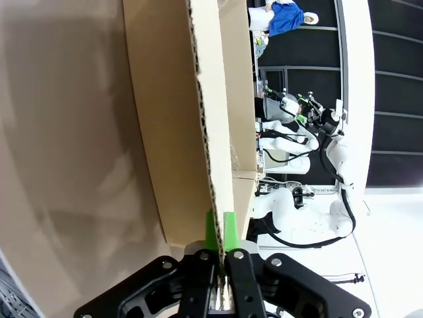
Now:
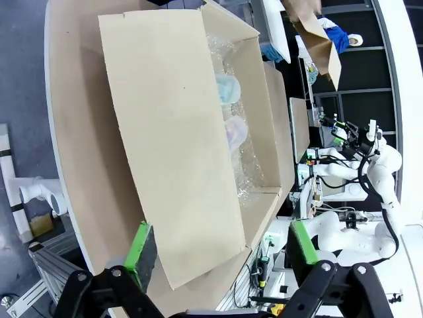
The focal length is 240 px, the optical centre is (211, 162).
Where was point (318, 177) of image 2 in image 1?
[263, 150]
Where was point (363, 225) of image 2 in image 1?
[310, 200]
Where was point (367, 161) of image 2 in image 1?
[328, 141]
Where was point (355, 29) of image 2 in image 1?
[312, 8]
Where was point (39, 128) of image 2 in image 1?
out of view
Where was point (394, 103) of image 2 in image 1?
[342, 82]
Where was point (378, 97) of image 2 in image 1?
[325, 75]
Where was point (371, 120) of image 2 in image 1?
[338, 101]
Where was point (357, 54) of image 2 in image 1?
[310, 32]
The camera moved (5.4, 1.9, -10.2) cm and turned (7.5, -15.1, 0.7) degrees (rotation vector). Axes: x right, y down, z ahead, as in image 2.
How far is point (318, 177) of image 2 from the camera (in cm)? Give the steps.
In image 1: (263, 150)
Lens distortion: too large to triangulate
Depth ≈ 239.7 cm
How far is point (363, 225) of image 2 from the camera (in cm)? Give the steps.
In image 1: (310, 200)
Lens distortion: too large to triangulate
Depth ≈ 183.9 cm
